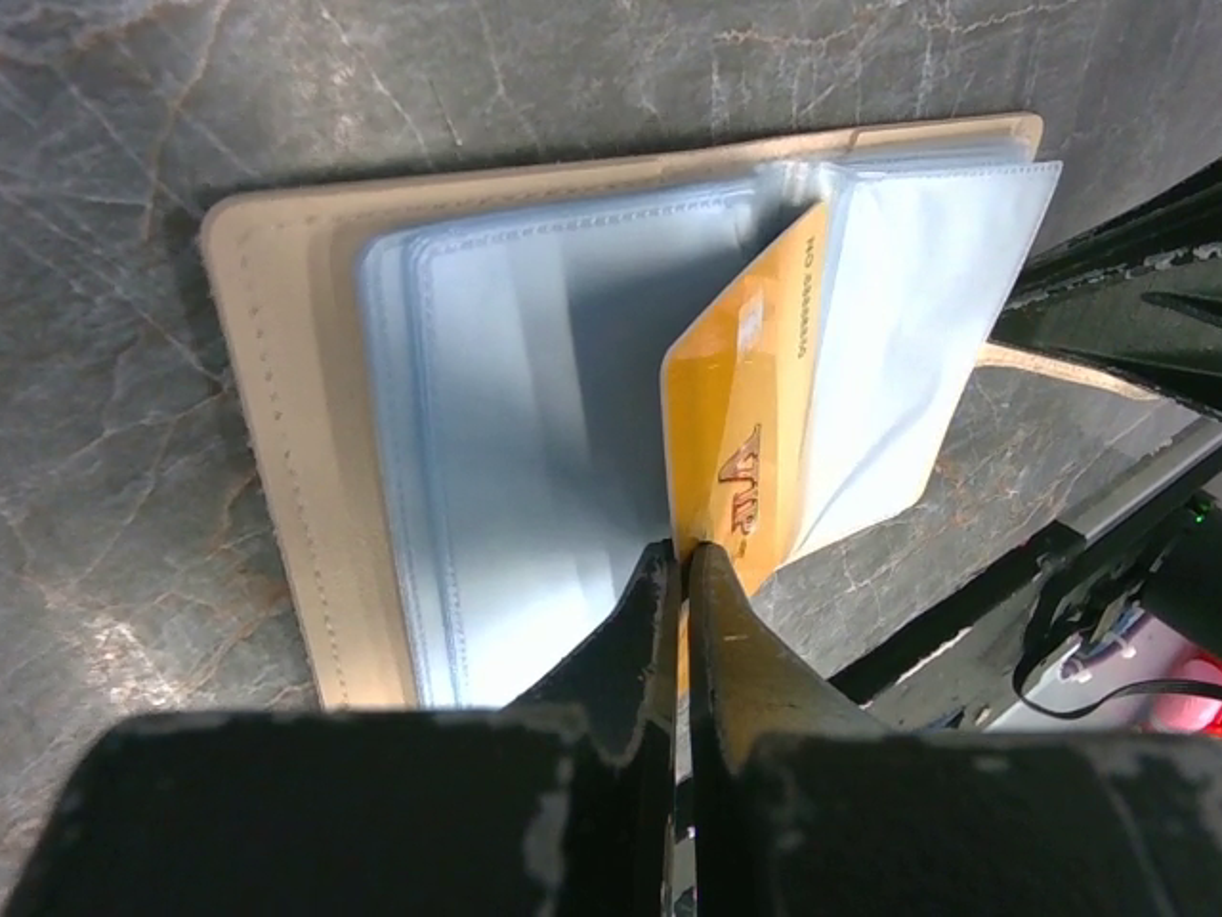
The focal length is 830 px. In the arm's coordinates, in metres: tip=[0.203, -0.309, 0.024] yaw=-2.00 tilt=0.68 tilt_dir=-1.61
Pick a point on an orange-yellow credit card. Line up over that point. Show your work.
Orange-yellow credit card: at (736, 367)
Spot straight below the gripper: (639, 520)
Gap right in the picture ≈ 0.011 m
Gap up in the picture ≈ 0.035 m
Picture right, in the arm's axes = (cos(yaw), sin(yaw)) = (cos(-2.00), sin(-2.00)) = (-0.416, -0.909)
Picture up, in the arm's axes = (-sin(yaw), cos(yaw)) = (0.909, -0.416)
Move = gap right * picture right + gap up * picture up = 0.011 * (-0.416, -0.909) + 0.035 * (0.909, -0.416) = (0.027, -0.025) m
New position = tip + move = (0.203, -0.309) + (0.027, -0.025) = (0.230, -0.334) m
Distance to move = sqrt(0.027^2 + (-0.025)^2) = 0.037 m
Lined up already (within 0.02 m)? 0.037 >= 0.02, so no
